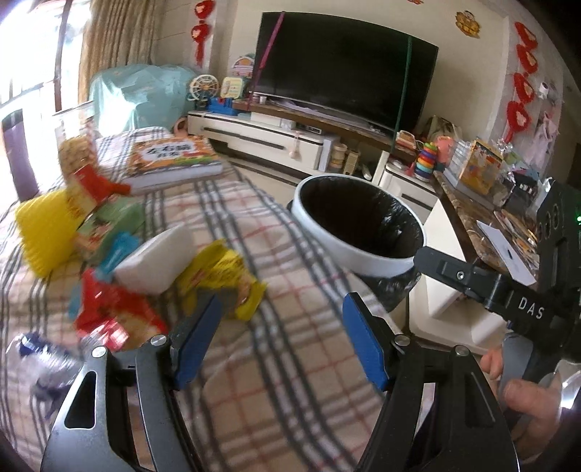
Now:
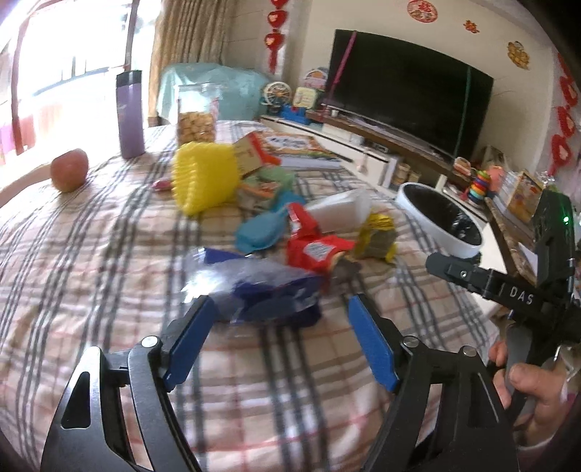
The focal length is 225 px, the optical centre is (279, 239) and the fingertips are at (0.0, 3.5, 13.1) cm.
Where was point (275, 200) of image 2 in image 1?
[107, 248]
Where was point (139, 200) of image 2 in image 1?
[15, 262]
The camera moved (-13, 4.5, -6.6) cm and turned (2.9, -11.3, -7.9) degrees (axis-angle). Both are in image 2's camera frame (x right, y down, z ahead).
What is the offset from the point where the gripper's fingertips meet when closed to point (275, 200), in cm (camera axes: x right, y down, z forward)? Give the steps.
In image 1: (107, 248)
Lens distortion: too large to triangulate
Estimated depth ≈ 27.0 cm
Right of the camera = (x − centre x) × depth / focal length = (275 − 279) × 27.0 / 225 = -0.5 cm
Down from the camera = (y − centre y) × depth / focal length = (200 − 239) × 27.0 / 225 = -4.7 cm
From the fingertips = (right, down, depth) − fingertips = (-0.5, -4.7, 27.0) − (0.0, 3.5, 13.1) = (-0.5, -8.2, 13.9) cm
Would closing now pinch that exact spot? no
